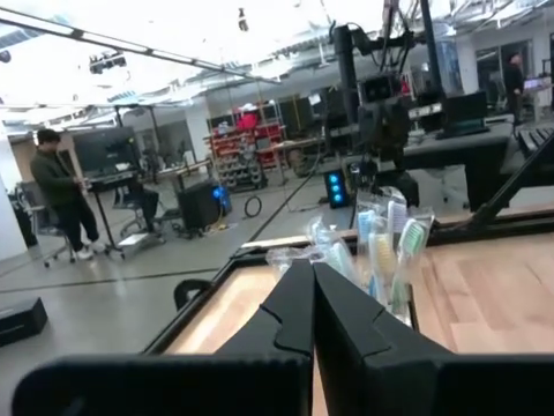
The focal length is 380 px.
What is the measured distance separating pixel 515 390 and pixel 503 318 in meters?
0.518

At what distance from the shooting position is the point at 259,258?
847 mm

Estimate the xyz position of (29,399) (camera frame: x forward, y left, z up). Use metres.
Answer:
(0.036, 0.024, -0.019)

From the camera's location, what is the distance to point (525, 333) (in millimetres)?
431

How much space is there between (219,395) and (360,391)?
0.036 meters

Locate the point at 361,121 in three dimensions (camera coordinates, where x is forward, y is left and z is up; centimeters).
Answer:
(57.7, -13.0, 13.2)

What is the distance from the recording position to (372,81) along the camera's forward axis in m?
0.598

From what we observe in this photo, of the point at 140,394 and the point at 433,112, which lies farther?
the point at 433,112

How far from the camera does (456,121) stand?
3.766 feet

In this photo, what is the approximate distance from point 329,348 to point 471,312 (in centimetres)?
49.5

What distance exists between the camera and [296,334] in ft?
0.212

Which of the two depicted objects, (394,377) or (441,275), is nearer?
(394,377)

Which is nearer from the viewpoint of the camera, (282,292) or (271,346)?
(271,346)

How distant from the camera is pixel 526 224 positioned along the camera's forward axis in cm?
68.1

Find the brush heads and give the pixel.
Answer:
[389,247]

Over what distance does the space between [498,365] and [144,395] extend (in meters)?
0.034

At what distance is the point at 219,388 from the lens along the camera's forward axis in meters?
0.036

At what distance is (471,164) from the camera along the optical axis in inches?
38.38
